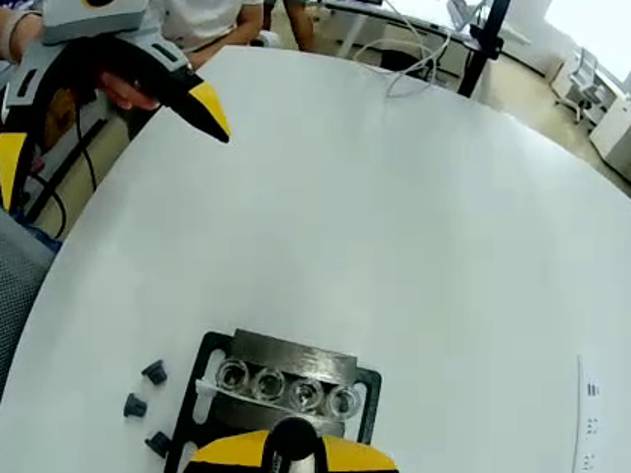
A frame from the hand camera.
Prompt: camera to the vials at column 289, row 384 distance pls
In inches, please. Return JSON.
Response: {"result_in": 6.7}

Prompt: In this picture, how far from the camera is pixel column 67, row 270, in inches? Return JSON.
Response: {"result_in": 9.2}

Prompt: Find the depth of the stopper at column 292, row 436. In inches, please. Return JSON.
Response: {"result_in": 4.1}

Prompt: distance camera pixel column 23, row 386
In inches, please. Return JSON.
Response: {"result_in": 6.6}

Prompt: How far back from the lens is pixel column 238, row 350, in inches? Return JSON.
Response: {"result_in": 7.1}

